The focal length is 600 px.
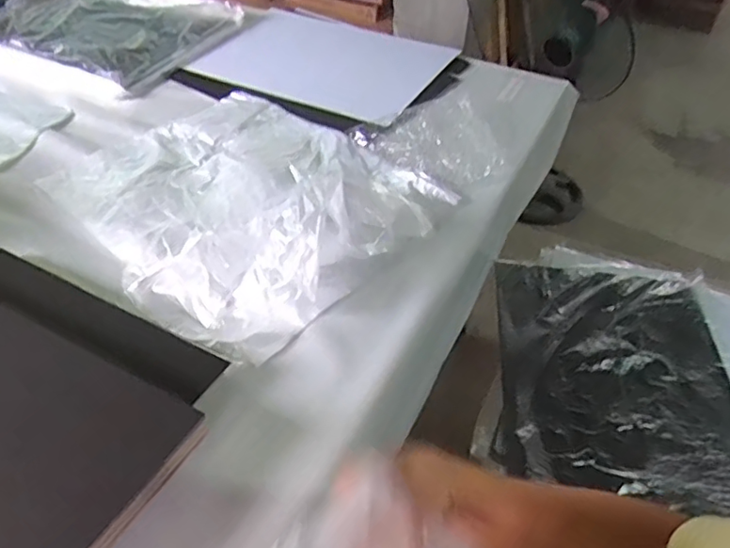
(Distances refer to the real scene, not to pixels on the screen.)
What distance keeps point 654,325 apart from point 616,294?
0.10 metres

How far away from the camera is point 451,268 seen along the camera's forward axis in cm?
82.9

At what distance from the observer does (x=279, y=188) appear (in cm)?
88.6

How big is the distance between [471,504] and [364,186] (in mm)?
515

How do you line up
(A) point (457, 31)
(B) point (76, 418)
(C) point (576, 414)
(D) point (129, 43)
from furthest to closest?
(A) point (457, 31) → (D) point (129, 43) → (C) point (576, 414) → (B) point (76, 418)

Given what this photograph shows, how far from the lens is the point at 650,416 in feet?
2.99

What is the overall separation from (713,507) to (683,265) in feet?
5.32

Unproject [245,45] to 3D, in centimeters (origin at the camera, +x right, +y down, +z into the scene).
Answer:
(-31.6, -60.1, 157.2)

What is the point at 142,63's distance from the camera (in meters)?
1.15

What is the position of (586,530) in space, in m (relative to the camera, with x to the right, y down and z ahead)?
(0.140, 0.162, 0.376)

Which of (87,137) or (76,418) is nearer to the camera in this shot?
(76,418)

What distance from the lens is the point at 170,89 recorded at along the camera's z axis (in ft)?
3.69

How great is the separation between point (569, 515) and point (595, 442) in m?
0.54

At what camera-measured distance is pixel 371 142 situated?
98.4cm

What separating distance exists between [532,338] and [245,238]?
0.52 meters

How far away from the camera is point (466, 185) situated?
0.92 meters

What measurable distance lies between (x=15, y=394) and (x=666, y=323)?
98.0cm

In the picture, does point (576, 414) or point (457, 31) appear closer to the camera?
point (576, 414)

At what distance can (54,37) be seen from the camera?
1214 millimetres

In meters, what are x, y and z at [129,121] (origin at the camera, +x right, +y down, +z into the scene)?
(-0.409, -0.264, 1.036)

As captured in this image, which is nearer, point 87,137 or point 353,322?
point 353,322

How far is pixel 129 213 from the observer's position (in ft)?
2.80

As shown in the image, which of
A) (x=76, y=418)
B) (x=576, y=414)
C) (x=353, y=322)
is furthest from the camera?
(x=576, y=414)
